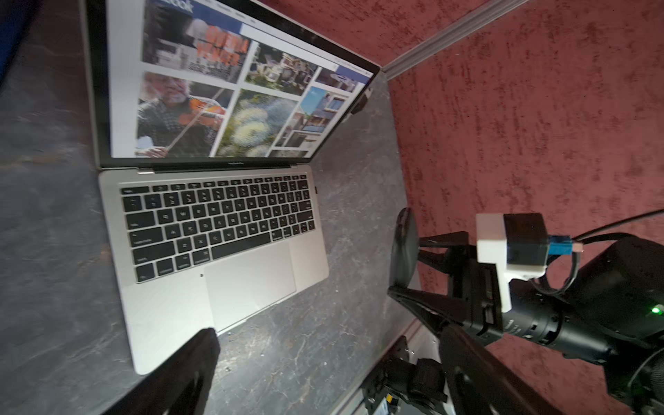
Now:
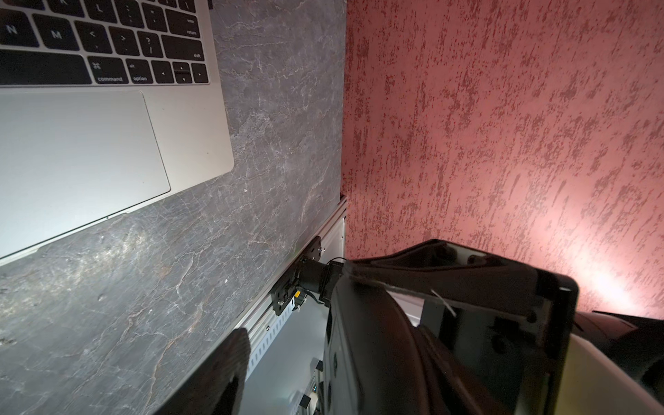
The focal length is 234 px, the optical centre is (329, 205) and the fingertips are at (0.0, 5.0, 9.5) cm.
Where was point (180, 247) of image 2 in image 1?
[298, 329]
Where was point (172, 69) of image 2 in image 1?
[299, 227]
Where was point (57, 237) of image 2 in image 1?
[250, 315]
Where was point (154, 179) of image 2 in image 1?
[288, 284]
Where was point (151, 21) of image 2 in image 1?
[292, 209]
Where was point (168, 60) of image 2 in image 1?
[298, 223]
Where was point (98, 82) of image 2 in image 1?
[273, 240]
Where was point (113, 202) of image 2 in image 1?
[272, 297]
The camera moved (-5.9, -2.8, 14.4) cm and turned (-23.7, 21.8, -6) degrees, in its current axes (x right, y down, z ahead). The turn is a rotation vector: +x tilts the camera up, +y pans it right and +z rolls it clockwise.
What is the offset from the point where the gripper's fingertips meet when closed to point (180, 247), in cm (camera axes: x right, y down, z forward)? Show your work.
In image 1: (298, 329)
Lens distortion: small, but non-square pixels can throw off triangulation
Depth by eye ≈ 26.2 cm
Right of the camera ≈ -16.8 cm
Down from the camera ≈ 4.4 cm
Offset = (right, down, depth) - fingertips = (-16.8, 4.4, 26.2) - (0.0, 5.0, 9.5) = (-16.8, -0.6, 16.7) cm
Between the fingers? no
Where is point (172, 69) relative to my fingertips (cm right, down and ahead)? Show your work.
In image 1: (299, 227)
Lens distortion: small, but non-square pixels can throw off triangulation
Depth by eye ≈ 21.3 cm
Right of the camera ≈ -14.4 cm
Down from the camera ≈ -11.7 cm
Offset = (right, down, depth) - fingertips = (-14.4, -11.7, 21.3) - (0.0, 5.0, 9.5) = (-14.4, -16.7, 11.8) cm
Between the fingers? no
